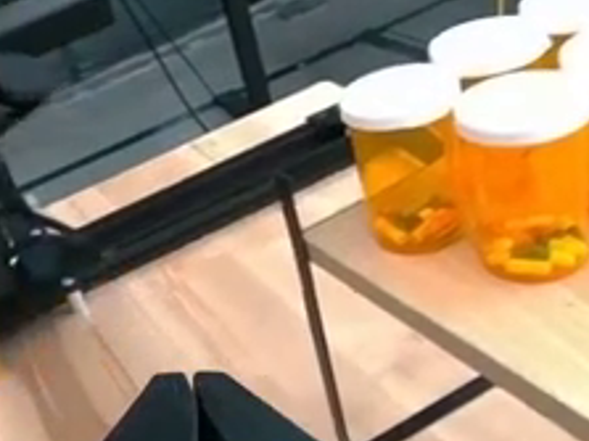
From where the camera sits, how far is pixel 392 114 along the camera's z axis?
0.335 m

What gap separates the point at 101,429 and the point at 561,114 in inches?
13.77

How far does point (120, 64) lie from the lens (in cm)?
375.2

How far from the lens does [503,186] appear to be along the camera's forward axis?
32.2 centimetres

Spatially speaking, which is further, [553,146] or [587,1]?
[587,1]

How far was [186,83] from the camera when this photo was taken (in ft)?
11.354

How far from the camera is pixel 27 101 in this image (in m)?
0.393

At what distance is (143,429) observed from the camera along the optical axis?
0.083m

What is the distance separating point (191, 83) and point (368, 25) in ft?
2.441

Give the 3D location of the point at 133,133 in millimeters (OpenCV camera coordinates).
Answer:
(-609, -329, 3185)

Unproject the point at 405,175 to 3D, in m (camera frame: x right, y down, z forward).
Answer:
(0.041, -0.017, 0.348)

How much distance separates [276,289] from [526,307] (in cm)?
32.0

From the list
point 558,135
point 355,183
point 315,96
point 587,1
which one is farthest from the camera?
point 315,96

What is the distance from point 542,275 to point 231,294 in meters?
0.332

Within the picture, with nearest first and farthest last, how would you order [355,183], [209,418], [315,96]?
[209,418]
[355,183]
[315,96]

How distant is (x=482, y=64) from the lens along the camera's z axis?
357 mm

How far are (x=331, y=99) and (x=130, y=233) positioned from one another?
0.901ft

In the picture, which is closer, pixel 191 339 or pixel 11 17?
pixel 191 339

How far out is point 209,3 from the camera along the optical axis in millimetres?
3759

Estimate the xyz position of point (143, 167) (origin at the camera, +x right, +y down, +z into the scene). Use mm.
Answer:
(-152, -53, 852)

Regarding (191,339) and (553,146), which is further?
(191,339)

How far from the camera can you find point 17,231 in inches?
26.84

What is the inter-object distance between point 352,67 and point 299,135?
2478mm
